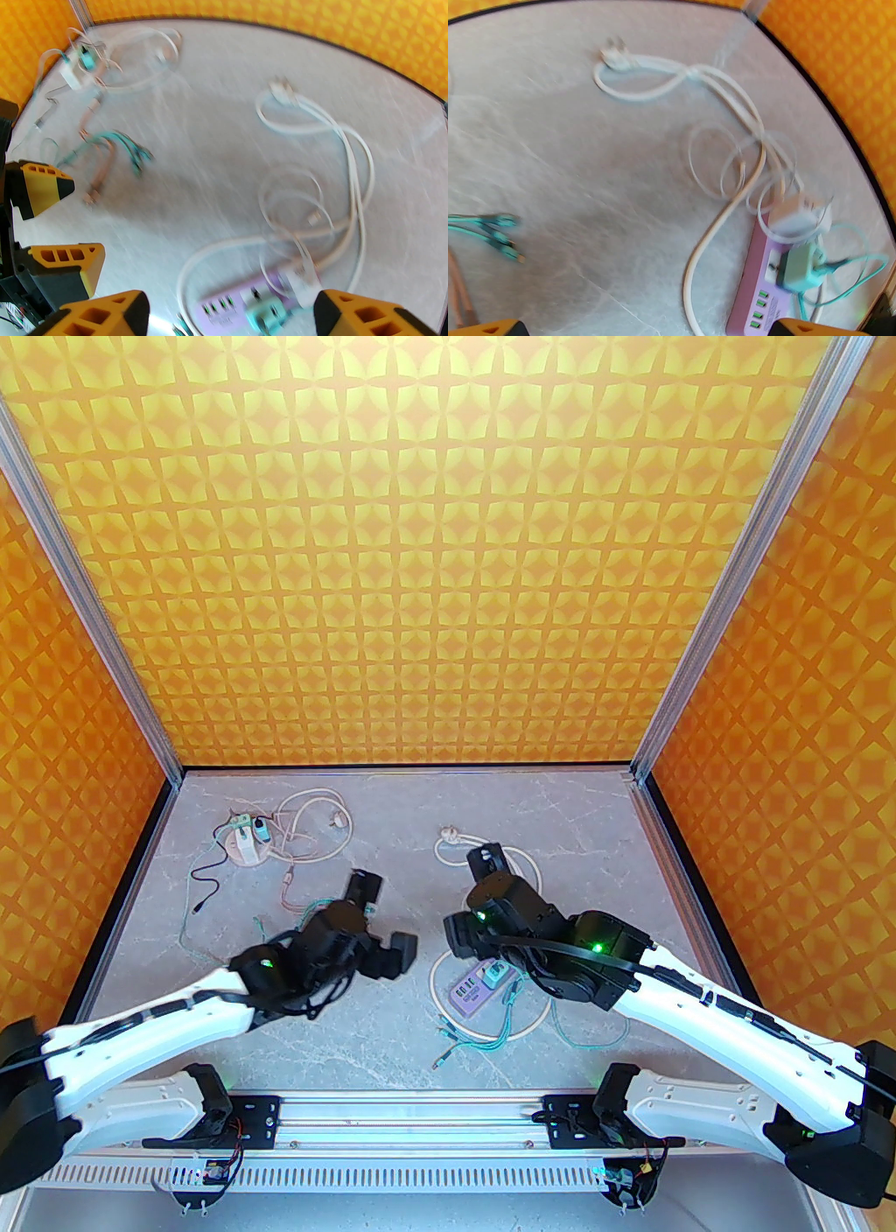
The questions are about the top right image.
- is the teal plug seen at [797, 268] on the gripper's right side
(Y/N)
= Y
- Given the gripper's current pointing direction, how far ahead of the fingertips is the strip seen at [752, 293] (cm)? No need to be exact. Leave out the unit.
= 10
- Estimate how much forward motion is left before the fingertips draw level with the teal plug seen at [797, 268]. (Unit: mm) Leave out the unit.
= 100
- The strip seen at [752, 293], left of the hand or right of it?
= right
